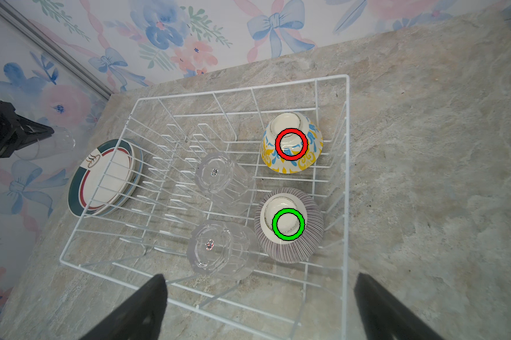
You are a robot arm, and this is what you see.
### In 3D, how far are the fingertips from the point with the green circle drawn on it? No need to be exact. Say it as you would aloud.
Eighteen centimetres

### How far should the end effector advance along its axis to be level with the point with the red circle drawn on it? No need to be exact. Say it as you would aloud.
Twenty-five centimetres

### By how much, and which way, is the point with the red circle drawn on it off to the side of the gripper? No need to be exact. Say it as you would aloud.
Right: five centimetres

